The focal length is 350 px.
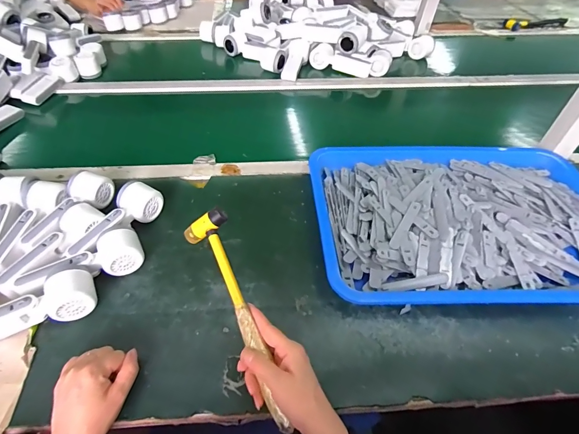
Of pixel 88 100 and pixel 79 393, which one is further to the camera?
pixel 88 100

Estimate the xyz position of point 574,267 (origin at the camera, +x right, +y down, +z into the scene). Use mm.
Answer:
(413, 74, 559)

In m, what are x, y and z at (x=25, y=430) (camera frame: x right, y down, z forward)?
(-0.292, 0.236, 0.353)

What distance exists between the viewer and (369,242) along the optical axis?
1.744 feet

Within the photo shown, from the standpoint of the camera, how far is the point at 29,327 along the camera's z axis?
0.416 metres

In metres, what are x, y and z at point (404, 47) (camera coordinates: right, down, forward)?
(0.341, -0.511, 1.090)

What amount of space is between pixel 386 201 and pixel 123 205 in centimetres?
42.4

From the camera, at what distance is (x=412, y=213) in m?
0.561

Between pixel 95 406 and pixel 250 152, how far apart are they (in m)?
1.270

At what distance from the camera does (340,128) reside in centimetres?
170.7

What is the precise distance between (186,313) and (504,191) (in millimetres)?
563

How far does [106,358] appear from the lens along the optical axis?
375 millimetres

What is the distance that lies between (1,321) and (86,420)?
0.177 m

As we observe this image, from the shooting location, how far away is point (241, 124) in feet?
4.641

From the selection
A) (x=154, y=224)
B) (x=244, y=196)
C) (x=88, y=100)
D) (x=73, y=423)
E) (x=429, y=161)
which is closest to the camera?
(x=73, y=423)

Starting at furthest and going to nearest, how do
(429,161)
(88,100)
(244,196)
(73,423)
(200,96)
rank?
1. (200,96)
2. (88,100)
3. (429,161)
4. (244,196)
5. (73,423)

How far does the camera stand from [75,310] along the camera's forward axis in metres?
0.423

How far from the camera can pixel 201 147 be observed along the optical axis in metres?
1.361

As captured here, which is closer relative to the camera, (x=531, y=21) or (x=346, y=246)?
(x=346, y=246)

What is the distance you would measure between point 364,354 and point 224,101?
1.108m

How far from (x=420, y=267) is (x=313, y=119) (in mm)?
1273

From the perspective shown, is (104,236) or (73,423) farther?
(104,236)

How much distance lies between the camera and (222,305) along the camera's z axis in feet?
1.568
